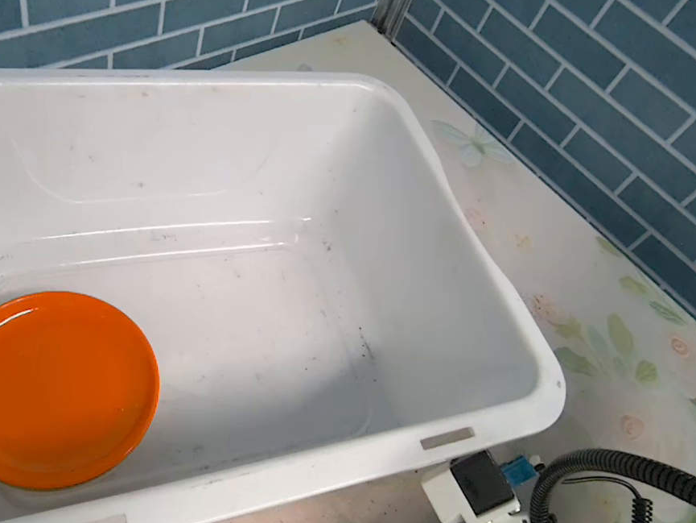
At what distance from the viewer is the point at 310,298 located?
532mm

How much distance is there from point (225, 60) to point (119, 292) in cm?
37.8

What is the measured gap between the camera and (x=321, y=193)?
1.874 feet

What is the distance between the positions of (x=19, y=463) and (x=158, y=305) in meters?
0.18

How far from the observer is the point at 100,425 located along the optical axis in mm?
356

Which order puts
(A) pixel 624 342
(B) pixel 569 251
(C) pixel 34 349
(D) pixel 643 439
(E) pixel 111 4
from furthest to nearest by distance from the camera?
(B) pixel 569 251
(A) pixel 624 342
(D) pixel 643 439
(E) pixel 111 4
(C) pixel 34 349

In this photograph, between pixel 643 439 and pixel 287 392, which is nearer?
pixel 287 392

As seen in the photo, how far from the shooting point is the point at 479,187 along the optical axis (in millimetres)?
748

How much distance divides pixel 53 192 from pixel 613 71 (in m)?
0.69

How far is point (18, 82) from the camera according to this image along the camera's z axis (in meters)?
0.36

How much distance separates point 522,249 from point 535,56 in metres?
0.28

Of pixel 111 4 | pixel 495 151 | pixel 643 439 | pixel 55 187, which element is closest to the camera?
pixel 55 187

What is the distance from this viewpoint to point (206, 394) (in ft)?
1.42

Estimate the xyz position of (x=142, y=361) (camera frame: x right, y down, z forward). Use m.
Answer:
(-0.161, 0.072, 0.391)

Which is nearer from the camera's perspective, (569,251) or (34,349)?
(34,349)

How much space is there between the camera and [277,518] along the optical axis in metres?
0.40

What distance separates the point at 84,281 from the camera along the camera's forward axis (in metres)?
0.45

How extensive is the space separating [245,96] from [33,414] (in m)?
0.29

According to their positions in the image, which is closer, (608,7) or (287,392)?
(287,392)

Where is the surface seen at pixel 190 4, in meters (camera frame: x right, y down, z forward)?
(-0.181, -0.261, 0.617)

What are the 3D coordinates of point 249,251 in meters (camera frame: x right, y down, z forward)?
(-0.103, -0.006, 0.537)

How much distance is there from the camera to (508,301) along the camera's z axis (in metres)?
0.41

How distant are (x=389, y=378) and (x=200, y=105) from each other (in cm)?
27.8
